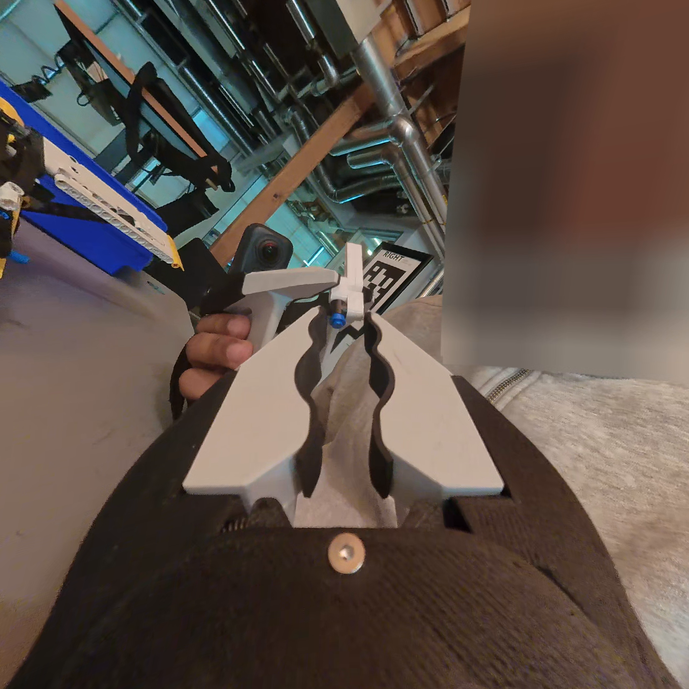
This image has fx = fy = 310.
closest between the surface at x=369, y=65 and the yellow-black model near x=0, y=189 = yellow-black model near x=0, y=189
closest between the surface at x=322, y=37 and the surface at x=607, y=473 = surface at x=607, y=473
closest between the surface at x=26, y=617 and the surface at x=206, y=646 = surface at x=206, y=646
